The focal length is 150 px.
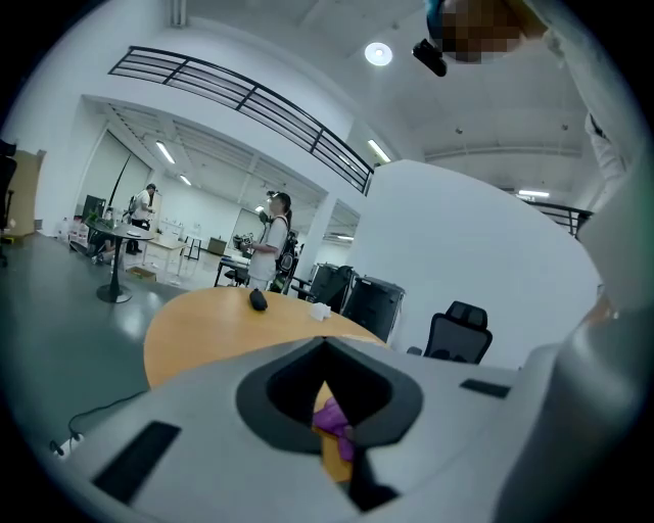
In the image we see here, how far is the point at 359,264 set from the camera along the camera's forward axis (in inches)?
116.88

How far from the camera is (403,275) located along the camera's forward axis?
2206 mm

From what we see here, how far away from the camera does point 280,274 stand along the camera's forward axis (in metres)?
1.551

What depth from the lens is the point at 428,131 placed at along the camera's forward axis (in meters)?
3.319

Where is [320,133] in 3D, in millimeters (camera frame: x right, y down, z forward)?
(-85, -2550, 2576)

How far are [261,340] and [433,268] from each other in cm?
223.0

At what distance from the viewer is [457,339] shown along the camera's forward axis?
88.6 cm

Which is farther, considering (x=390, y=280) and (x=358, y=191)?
(x=358, y=191)

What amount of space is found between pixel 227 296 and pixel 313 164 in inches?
102.89

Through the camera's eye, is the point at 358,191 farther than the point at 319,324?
Yes

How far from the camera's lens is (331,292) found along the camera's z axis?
5.550 feet

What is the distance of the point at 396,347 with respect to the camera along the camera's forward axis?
1.932m

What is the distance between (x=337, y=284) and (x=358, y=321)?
1.672 ft

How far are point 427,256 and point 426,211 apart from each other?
0.743 m

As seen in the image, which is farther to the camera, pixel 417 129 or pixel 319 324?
pixel 417 129

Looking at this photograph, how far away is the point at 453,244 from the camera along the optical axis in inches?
68.00

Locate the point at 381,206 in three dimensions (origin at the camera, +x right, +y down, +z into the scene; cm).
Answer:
(113.9, -107.2, 288.7)

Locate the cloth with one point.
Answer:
(332, 417)
